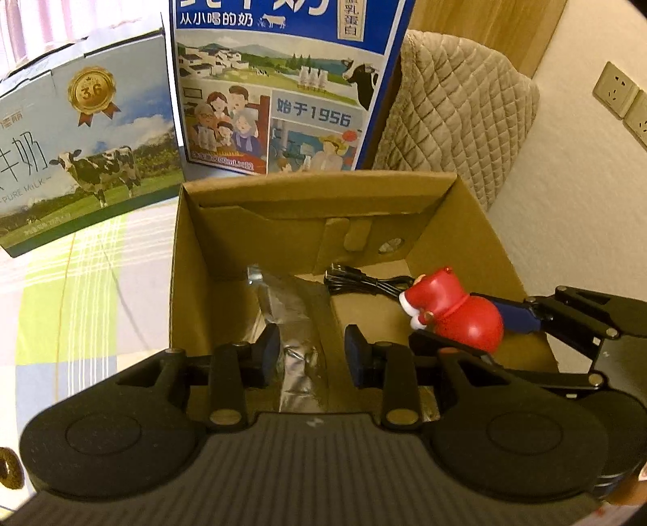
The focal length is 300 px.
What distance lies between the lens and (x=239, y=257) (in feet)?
0.825

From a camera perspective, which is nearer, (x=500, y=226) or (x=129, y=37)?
(x=129, y=37)

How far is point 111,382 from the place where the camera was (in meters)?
0.064

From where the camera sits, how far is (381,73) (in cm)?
22.4

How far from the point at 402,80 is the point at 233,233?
291mm

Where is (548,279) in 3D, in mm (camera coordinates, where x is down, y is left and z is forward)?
(48, -540, 546)

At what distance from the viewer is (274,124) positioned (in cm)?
29.4

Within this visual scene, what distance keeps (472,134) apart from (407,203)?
0.367m

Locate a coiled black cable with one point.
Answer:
[360,281]

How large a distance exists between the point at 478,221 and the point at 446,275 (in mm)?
74

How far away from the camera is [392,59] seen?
21.2 centimetres

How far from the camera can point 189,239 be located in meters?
0.186

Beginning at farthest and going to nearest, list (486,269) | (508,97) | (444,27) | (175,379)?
(508,97) → (444,27) → (486,269) → (175,379)

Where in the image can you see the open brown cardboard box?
(190, 259)

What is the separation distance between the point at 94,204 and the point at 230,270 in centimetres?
18.7

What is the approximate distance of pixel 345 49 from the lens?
213mm

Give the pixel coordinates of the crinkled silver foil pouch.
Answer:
[297, 323]

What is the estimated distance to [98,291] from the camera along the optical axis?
0.826 feet

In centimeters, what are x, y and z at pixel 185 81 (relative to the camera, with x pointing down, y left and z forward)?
(-19.0, 14.0, 26.2)

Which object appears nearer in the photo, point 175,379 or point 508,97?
point 175,379
